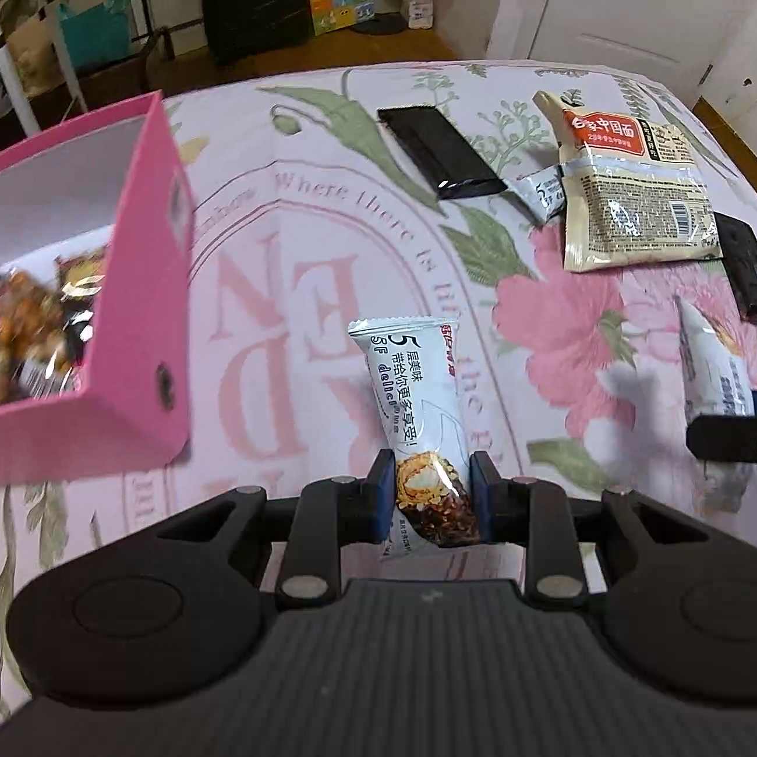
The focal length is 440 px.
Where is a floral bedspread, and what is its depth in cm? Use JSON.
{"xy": [322, 227], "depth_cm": 28.8}
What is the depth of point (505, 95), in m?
0.395
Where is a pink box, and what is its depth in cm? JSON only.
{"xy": [102, 174], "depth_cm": 22.6}
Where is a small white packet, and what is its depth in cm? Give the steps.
Location: (409, 353)
Endpoints: (400, 318), (435, 544)
Apparent size = sqrt((435 - 400)^2 + (544 - 318)^2) = 229 px
Actual size ≈ 8.2 cm
Depth = focal length * actual size / apparent size = 440 * 8.2 / 229 = 15.8 cm
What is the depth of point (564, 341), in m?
0.271
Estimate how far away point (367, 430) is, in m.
0.234
